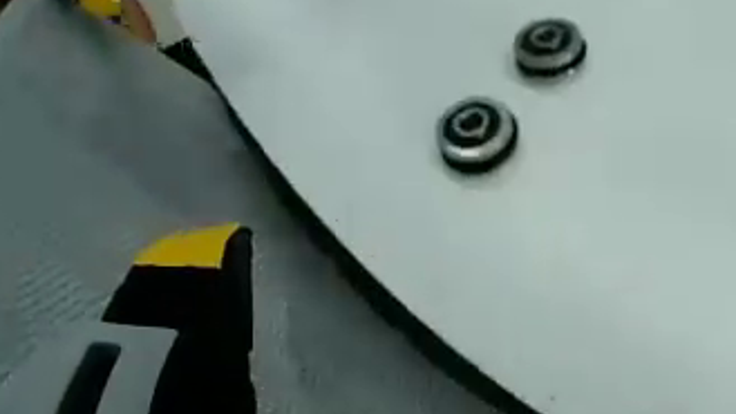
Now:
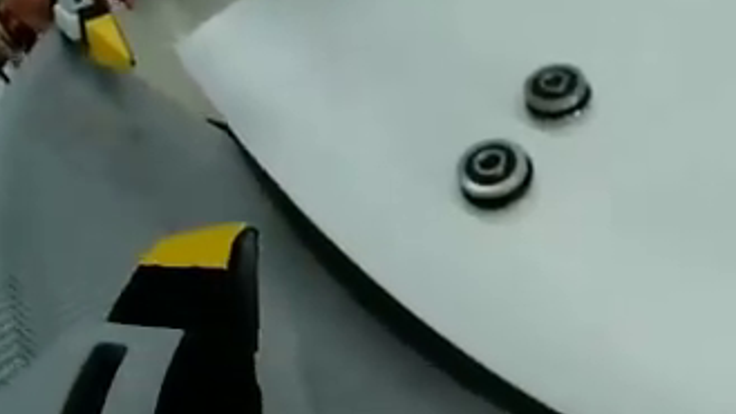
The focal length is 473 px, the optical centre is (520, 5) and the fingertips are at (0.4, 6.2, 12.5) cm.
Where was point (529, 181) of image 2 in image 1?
[514, 145]
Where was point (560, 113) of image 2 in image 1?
[552, 70]
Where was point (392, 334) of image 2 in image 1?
[365, 310]
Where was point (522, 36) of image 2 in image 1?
out of view
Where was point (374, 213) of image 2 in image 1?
[352, 175]
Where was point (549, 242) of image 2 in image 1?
[532, 214]
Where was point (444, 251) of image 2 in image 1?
[421, 220]
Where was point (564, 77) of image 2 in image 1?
[558, 32]
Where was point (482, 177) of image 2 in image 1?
[462, 139]
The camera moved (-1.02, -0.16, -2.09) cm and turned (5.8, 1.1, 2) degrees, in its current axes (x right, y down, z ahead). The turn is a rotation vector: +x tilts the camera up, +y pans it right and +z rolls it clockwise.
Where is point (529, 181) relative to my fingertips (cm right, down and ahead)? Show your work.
In image 1: (514, 145)
Lens distortion: small
Corrected for the turn = (514, 145) rotated by (-5.8, -1.1, -2) degrees = (510, 199)
Parallax in x = 510 - 529 = -19 px
Pixels from centre = 510 - 520 = -10 px
Depth = (focal length * move right - pixels from centre * move ahead) / parallax = (473 * (-1.02) - (-10) * (-2.09)) / (-19) = (-482.46 - 20.9) / (-19) = -503.36 / (-19) = 26.5 cm
Right of the camera: about 0.5 cm
Down from the camera: about 10.3 cm
From the fingertips = (right, down, depth) - fingertips = (0.5, 10.3, 26.5) - (0.4, 6.2, 12.5) = (0.1, 4.1, 14.0) cm
Would the fingertips close on that exact spot? no
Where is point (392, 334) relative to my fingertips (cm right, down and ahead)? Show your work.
In image 1: (365, 310)
Lens distortion: too large to triangulate
Depth by eye: about 19.6 cm
Right of the camera: about -6.6 cm
Down from the camera: about 17.0 cm
From the fingertips = (right, down, depth) - fingertips = (-6.6, 17.0, 19.6) - (0.4, 6.2, 12.5) = (-7.0, 10.8, 7.1) cm
Would the fingertips close on that exact spot? no
